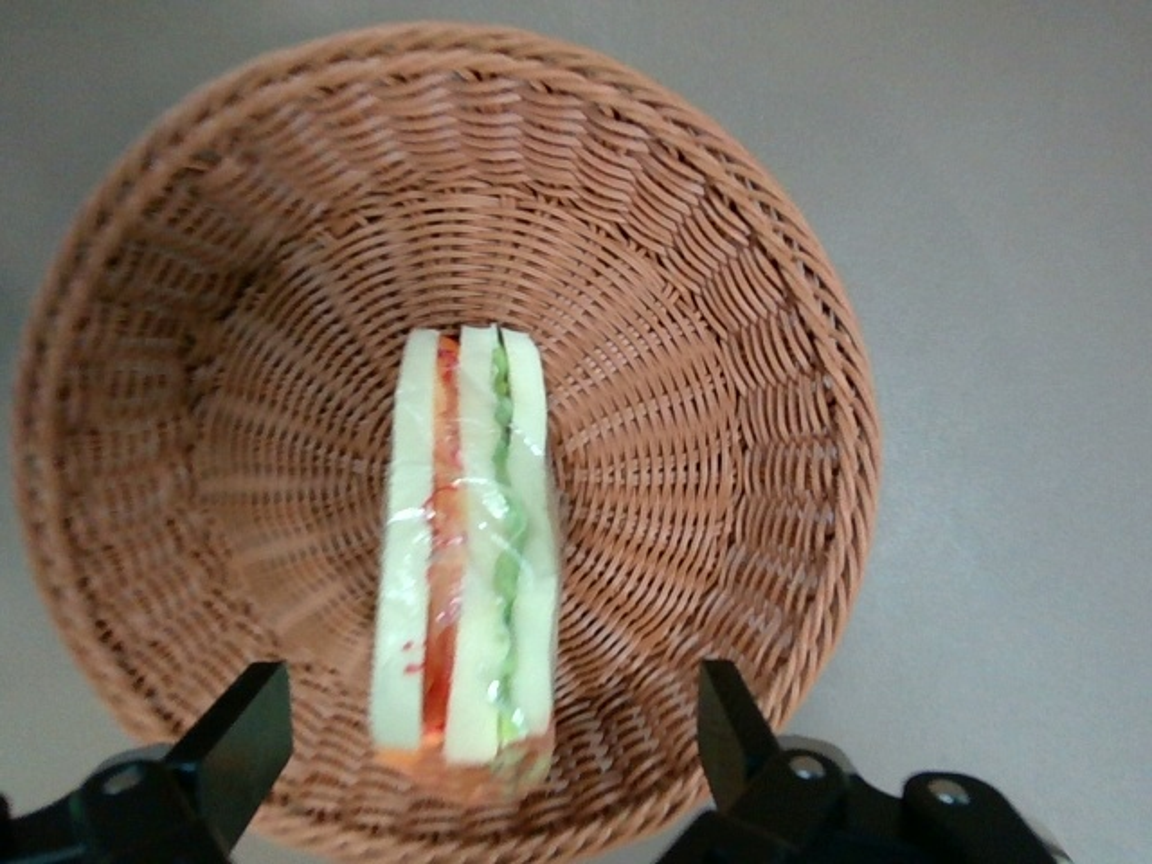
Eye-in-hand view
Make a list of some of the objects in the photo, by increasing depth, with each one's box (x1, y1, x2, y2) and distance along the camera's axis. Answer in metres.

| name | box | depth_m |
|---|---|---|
| wrapped sandwich | [369, 326, 560, 801] | 0.170 |
| brown wicker basket | [16, 23, 878, 862] | 0.270 |

